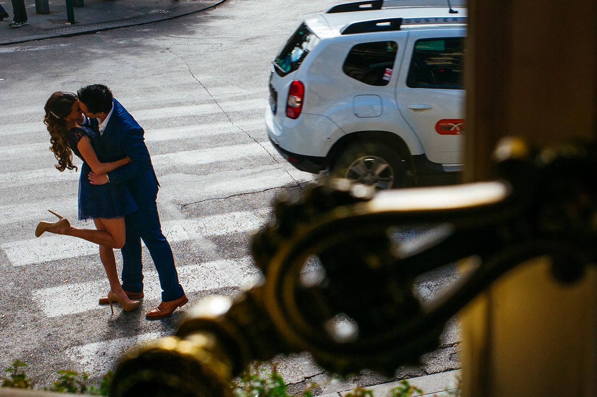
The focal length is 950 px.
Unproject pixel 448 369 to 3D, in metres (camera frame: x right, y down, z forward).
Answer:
(0.95, 1.08, 5.92)

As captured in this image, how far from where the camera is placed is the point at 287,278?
0.57m

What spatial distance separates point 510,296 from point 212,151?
9.80 m

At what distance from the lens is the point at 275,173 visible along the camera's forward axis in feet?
31.7

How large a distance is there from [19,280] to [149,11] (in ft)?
41.8

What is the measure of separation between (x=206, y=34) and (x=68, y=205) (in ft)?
27.4

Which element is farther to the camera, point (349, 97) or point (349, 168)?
point (349, 97)

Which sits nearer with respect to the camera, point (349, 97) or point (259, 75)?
point (349, 97)

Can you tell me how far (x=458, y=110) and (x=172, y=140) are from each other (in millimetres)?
4584

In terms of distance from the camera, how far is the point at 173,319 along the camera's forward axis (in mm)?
6881

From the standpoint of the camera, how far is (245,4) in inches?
769

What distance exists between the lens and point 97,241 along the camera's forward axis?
681 centimetres

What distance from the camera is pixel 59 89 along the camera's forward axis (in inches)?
526

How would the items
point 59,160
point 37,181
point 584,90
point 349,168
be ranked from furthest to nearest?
point 37,181, point 59,160, point 349,168, point 584,90

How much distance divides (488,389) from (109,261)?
636cm

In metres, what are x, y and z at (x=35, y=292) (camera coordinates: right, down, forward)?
(-1.97, 0.71, 7.40)

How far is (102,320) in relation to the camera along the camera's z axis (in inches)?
272

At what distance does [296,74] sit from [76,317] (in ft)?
8.95

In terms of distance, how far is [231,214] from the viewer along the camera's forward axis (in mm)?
8641

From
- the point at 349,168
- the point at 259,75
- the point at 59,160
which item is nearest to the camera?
the point at 349,168

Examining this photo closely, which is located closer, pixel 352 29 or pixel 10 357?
pixel 10 357

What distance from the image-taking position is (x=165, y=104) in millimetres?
12361

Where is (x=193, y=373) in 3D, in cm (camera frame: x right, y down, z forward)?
(-7, 11, 61)
